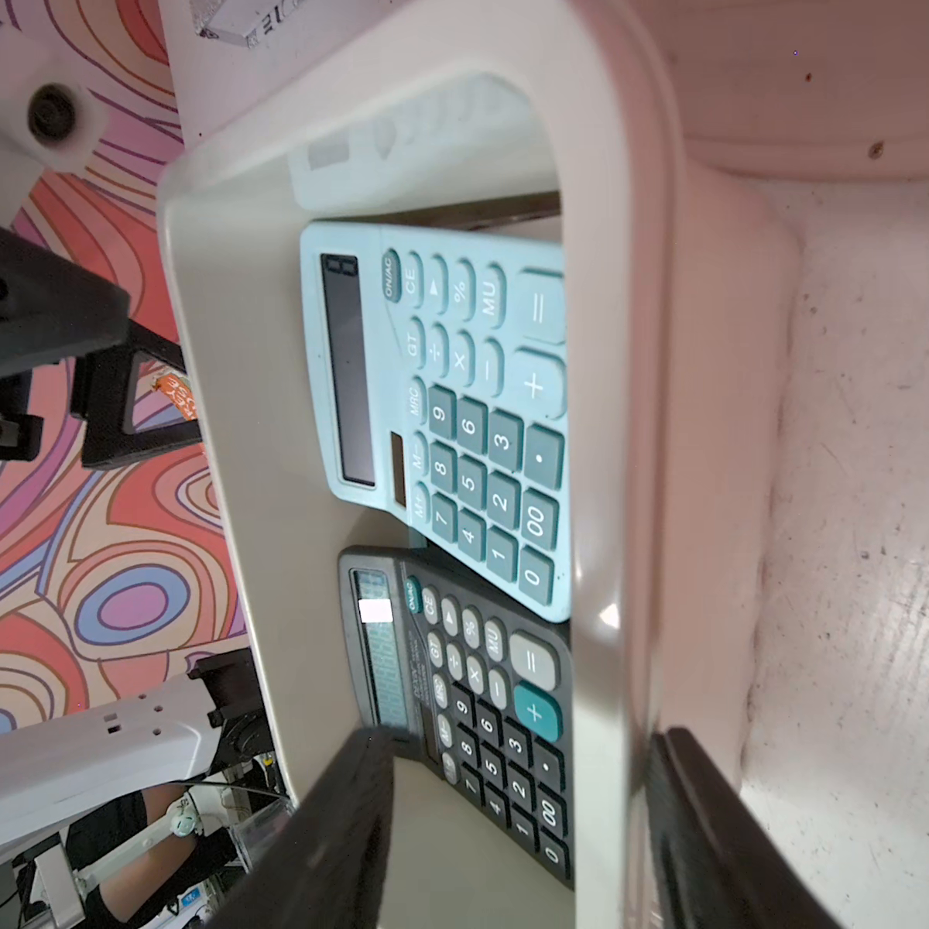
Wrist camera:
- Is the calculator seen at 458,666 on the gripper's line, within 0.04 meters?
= No
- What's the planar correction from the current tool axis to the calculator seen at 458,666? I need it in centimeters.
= left by 3.0, then down by 7.6
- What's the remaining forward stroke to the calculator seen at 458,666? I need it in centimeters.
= 9.3
